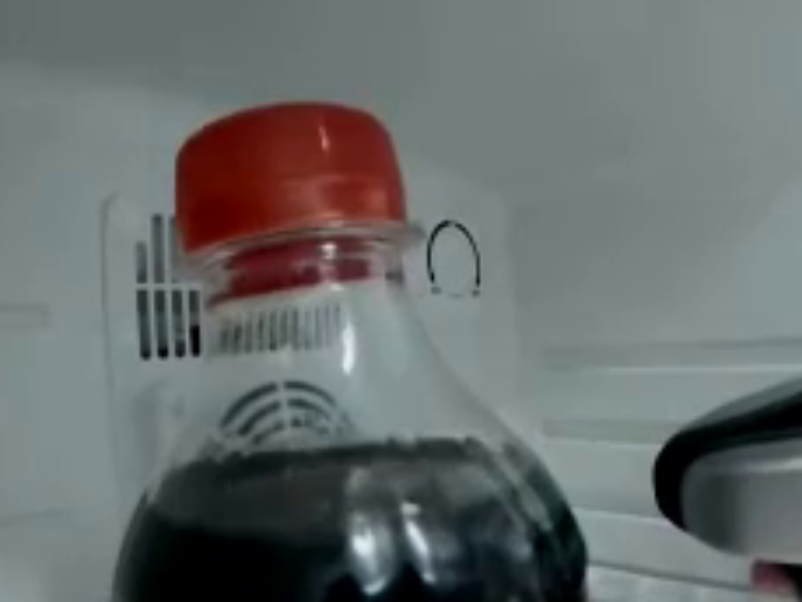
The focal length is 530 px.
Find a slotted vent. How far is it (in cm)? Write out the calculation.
Location: (166, 295)
Endpoints: (169, 218), (169, 358)
Apparent span = 358 - 218 = 140 px
Actual span ~ 4.4 cm
Depth = focal length * actual span / apparent span = 530 * 4.4 / 140 = 16.7 cm
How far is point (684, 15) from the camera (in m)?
0.128
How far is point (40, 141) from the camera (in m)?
0.126
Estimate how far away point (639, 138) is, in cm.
22.3
